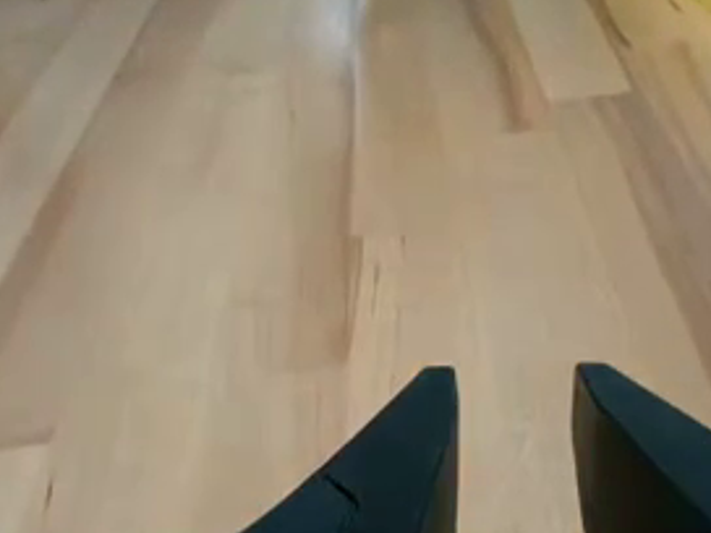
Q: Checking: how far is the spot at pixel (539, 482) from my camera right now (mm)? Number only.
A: 229
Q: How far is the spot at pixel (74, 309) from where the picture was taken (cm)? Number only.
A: 32.4
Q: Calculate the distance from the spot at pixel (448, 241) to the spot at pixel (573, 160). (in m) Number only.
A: 0.074
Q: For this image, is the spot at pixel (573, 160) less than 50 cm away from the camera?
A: yes
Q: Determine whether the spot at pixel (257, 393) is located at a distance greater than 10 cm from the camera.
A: yes
